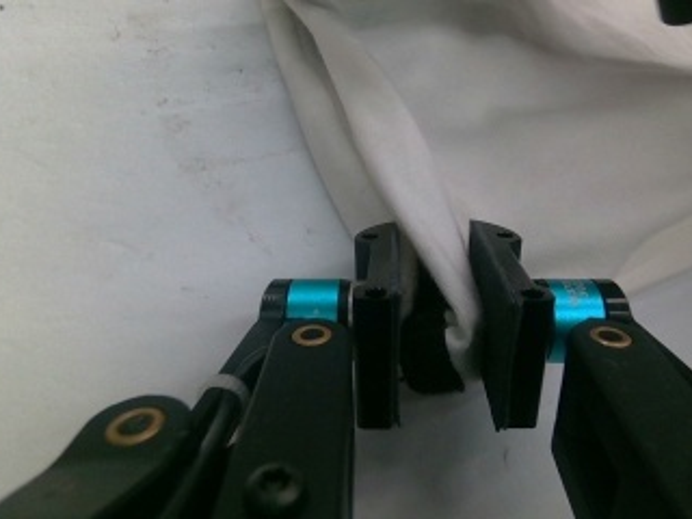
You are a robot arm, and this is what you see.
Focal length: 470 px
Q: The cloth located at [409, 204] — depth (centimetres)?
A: About 10.6 cm.
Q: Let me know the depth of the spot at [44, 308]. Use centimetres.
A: About 10.2 cm.
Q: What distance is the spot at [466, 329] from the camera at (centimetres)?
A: About 8.8 cm.
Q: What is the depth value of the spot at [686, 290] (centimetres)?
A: About 12.2 cm.
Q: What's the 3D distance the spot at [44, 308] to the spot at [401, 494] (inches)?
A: About 3.2 in.
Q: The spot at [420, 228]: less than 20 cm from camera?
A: Yes.
